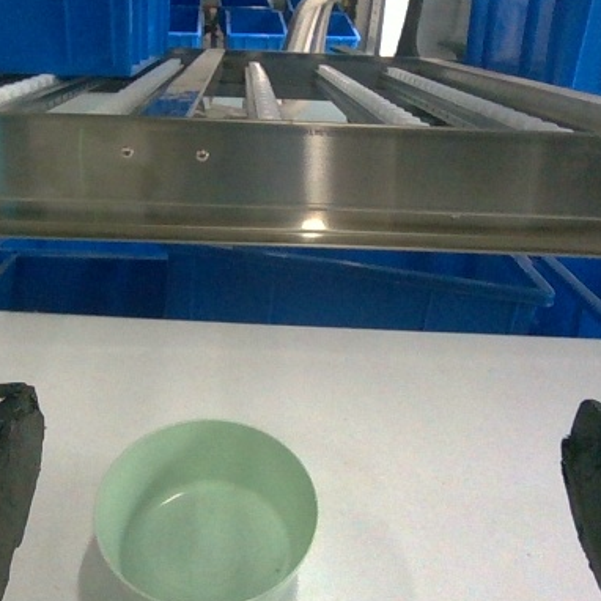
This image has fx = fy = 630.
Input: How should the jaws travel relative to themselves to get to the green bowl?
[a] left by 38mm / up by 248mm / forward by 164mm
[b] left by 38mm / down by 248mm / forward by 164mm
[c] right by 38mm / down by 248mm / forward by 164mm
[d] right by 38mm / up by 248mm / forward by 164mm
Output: b
